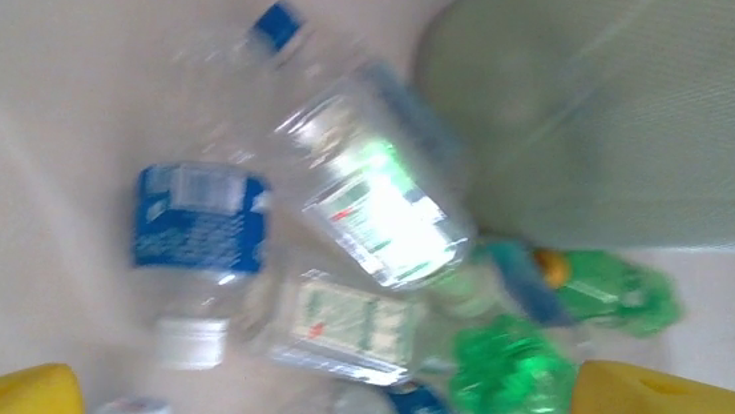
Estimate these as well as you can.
Query: Would taping a card over the left half of the image leave the green plastic bottle at <625, 296> mostly uncovered?
A: no
B: yes
Result: B
Query: Which side of the photo, top or bottom, should a crop start from so that the green plastic bottle at <625, 296> disappears before the blue cap at <279, 23>?
A: top
B: bottom
Result: B
Query: If the arm drove the camera straight at either of the green plastic bottle at <625, 296> or the white cap at <188, 342> at the same speed, which would leave more time to stop before impact?
A: the green plastic bottle
B: the white cap
Result: A
Query: Suppose the green plastic bottle at <625, 296> leans over sideways onto the white cap at <188, 342>. Which side of the green plastic bottle at <625, 296> should be propped, right or left, camera's view?
A: left
B: right
Result: A
Query: If you index the photo as a matrix with rows counted from the top, does the blue cap at <279, 23> sit in a later row than the white cap at <188, 342>?
A: yes
B: no
Result: B
